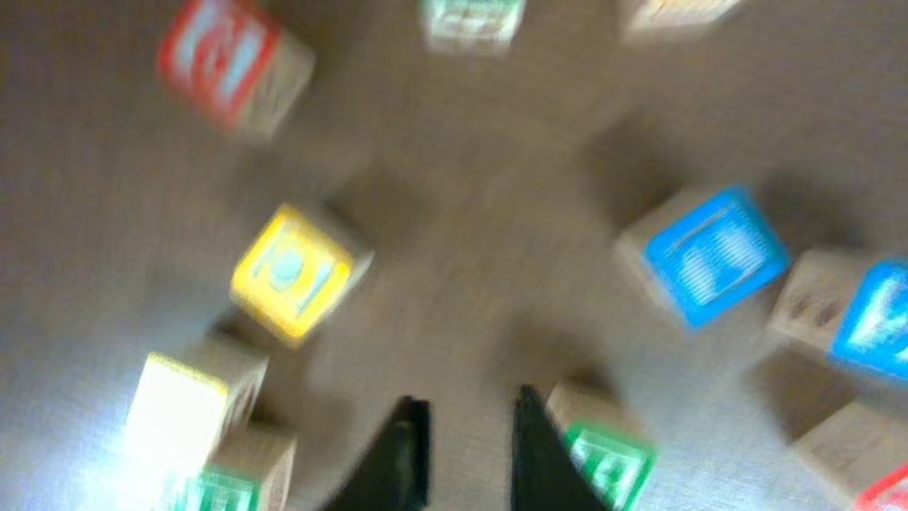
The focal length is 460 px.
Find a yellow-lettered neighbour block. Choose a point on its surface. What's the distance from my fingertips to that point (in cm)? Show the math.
Where the fingertips would meet: at (449, 419), depth ≈ 9.5 cm
Yellow-lettered neighbour block: at (304, 263), depth ≈ 14.6 cm
Ahead = object depth − fingertip depth = 14.6 − 9.5 = 5.1 cm
Right of the fingertips ≈ -4.7 cm
Down from the fingertips ≈ -3.2 cm
Total distance = √(ahead² + right² + down²) = √(5.1² + (-4.7)² + (-3.2)²) = 7.6 cm
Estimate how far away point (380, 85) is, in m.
0.167
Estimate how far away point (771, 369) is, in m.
0.169
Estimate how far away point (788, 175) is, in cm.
16.0
